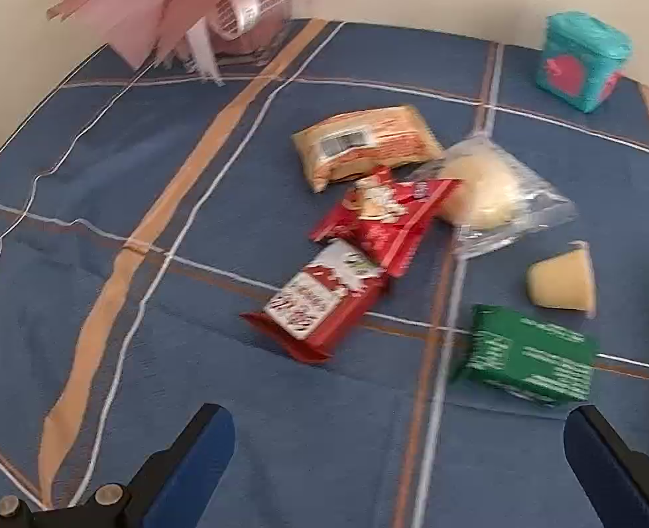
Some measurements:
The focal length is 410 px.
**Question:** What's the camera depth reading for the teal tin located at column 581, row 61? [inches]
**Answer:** 11 inches

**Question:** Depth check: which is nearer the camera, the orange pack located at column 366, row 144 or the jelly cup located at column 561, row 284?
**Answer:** the jelly cup

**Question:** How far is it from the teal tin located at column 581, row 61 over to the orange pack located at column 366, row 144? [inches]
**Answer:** 9 inches

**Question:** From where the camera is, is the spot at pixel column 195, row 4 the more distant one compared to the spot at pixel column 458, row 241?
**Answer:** yes

